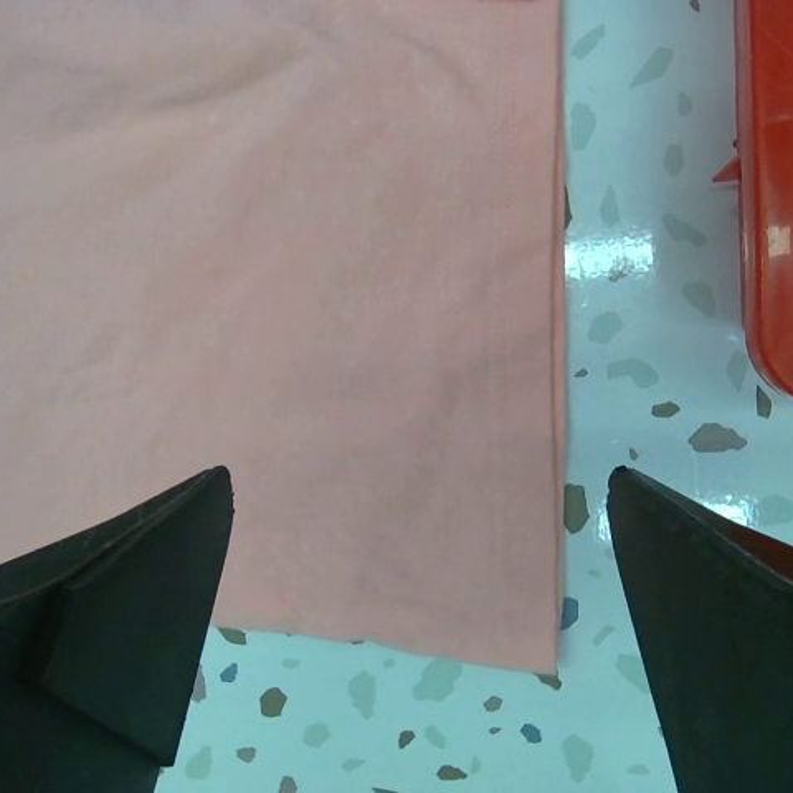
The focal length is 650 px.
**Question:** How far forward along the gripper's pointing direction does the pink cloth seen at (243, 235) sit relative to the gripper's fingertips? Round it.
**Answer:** 15 centimeters

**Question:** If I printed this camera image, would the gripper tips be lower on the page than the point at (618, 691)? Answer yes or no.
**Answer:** no

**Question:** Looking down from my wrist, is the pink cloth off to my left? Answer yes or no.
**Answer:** yes

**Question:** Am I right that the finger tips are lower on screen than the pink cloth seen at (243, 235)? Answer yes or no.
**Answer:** yes

